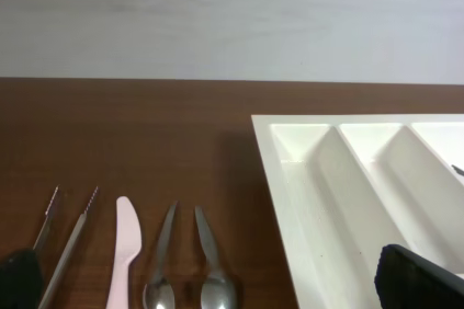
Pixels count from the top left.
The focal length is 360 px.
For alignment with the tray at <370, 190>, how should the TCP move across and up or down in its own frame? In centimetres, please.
14.1 centimeters to the right, 10.6 centimeters down
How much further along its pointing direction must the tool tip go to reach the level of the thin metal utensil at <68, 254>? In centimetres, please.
15.6 centimeters
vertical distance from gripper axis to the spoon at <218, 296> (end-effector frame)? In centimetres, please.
14.1 centimeters down
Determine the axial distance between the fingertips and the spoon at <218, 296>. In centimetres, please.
10.9 centimeters
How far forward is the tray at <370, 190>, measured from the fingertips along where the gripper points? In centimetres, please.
19.2 centimeters
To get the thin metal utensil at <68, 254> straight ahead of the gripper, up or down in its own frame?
down
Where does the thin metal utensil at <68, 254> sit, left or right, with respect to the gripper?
left
